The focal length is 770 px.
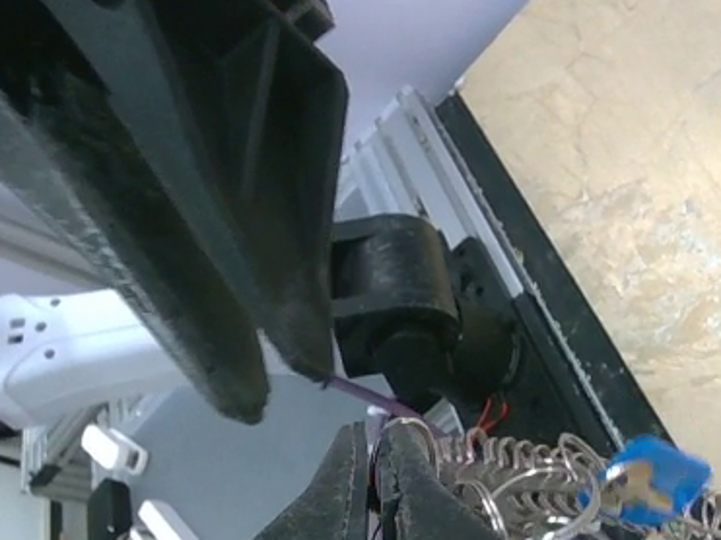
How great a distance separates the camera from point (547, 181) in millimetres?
543

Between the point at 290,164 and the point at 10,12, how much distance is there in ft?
0.204

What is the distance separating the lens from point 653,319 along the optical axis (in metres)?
0.436

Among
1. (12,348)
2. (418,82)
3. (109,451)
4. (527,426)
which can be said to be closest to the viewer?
(12,348)

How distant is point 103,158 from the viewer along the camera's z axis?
15.3cm

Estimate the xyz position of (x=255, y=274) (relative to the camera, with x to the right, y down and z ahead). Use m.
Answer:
(-0.020, 0.001, 0.145)

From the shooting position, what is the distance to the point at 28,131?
149 mm

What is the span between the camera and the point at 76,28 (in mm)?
142

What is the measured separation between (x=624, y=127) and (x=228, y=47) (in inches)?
15.50

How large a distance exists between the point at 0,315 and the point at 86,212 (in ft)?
1.008

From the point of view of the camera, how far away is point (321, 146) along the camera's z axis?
18.2cm

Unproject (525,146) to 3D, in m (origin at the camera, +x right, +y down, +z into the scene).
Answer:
(0.123, -0.090, 0.574)

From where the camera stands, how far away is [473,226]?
0.578 meters

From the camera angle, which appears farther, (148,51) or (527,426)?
(527,426)

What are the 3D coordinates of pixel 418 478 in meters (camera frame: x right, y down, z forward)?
(0.008, 0.030, 0.106)

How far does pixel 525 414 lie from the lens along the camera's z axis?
0.469 m

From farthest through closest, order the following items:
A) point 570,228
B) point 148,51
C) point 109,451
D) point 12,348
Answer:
1. point 109,451
2. point 570,228
3. point 12,348
4. point 148,51

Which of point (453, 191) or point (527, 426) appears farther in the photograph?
point (453, 191)

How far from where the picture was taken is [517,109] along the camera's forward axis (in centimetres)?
59.5

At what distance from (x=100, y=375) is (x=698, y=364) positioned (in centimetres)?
32.3

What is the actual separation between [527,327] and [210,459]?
369 mm

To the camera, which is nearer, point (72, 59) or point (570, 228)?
point (72, 59)

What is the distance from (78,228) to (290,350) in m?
0.047
